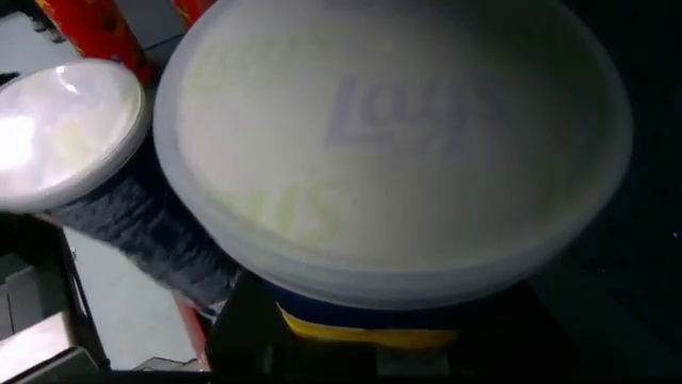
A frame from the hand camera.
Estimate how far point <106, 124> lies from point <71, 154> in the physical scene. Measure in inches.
around 0.6 inches
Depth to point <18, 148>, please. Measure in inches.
around 4.8 inches
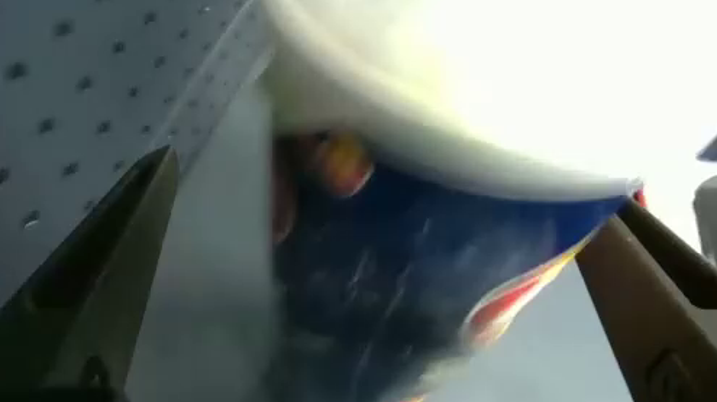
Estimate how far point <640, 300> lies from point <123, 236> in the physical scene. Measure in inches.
around 3.9 inches
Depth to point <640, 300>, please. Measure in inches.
around 3.6 inches
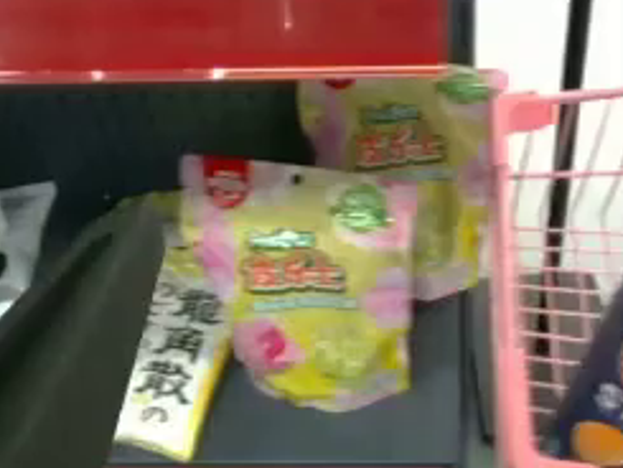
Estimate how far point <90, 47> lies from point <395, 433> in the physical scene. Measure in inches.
around 16.0 inches
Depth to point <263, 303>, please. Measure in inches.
around 24.8 inches
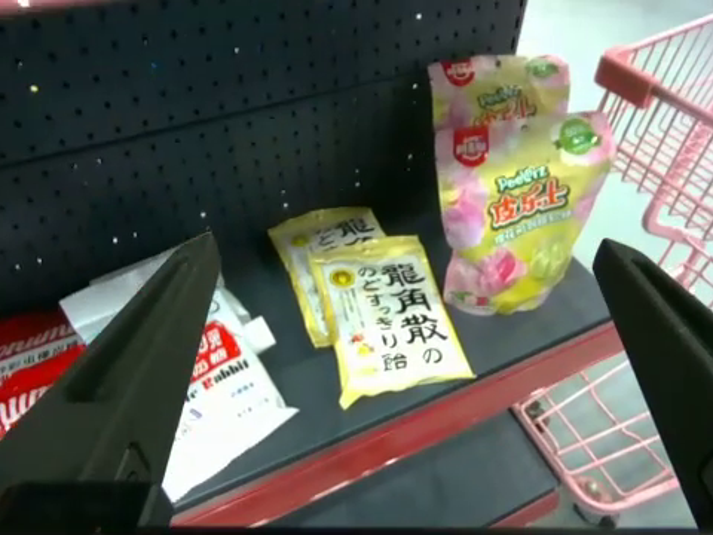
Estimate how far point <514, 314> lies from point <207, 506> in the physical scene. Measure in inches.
around 13.9 inches
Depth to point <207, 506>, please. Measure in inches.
around 16.0 inches
